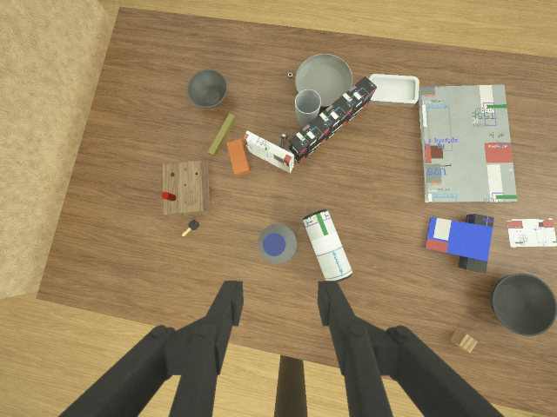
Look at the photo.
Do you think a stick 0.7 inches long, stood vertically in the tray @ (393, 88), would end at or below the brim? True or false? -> false
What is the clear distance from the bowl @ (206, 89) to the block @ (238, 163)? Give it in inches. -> 3.1
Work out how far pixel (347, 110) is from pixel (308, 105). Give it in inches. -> 3.5
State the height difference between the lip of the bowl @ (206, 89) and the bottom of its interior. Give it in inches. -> 1.3
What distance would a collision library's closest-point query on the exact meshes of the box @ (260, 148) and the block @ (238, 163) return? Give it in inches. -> 0.3
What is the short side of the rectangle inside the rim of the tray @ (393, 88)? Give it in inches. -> 1.8
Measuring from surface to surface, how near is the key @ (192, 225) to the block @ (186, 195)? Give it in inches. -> 0.5
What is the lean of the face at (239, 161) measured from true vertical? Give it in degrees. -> 90
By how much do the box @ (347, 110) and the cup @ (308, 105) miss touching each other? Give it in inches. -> 0.3
